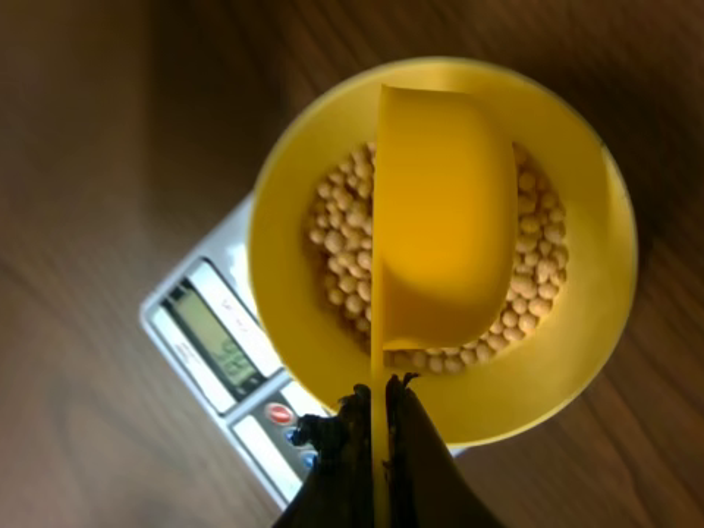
1. If you measured from the camera, would point (131,376) or point (336,339) be closer?
Point (336,339)
2. hey which is further back, point (414,126) or point (118,398)
Point (118,398)
3. Given point (60,232) and point (423,46), return the one closer to the camera.
Point (423,46)
4. How far away does point (104,96) sit from the point where this was shot (centimeters)?
Roughly 26.4 centimeters
